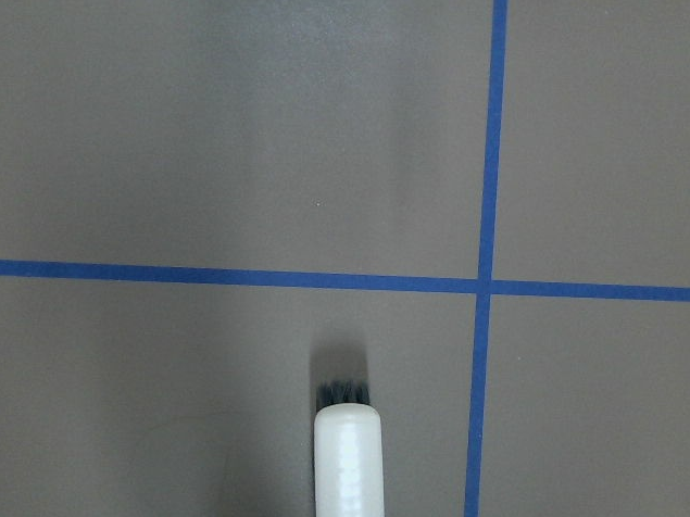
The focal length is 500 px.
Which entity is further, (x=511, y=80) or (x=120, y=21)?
(x=511, y=80)

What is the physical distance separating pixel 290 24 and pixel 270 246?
0.471 feet

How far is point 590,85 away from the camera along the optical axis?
0.344m

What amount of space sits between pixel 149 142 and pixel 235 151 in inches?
2.11

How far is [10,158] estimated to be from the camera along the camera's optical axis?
31.0cm

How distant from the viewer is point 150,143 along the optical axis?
1.042 ft

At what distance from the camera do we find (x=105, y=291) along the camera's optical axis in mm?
319

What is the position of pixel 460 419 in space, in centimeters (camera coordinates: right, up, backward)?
(7.9, -11.1, -34.4)

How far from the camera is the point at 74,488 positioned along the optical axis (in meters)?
0.321

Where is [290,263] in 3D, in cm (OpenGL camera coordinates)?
(-3.6, -0.3, -32.9)

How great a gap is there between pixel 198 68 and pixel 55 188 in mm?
116

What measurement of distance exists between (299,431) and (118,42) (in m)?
0.274

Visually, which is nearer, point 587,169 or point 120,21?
point 120,21

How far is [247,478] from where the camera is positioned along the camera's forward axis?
33.2 centimetres

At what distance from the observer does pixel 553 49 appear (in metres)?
0.341

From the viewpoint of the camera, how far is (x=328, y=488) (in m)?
0.283

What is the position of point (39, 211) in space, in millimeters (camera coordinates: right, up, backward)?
(-190, 29, -313)

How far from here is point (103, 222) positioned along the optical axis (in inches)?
12.47

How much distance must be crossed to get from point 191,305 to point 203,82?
143 millimetres

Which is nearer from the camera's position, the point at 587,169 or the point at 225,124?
the point at 225,124

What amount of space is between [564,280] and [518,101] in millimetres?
127
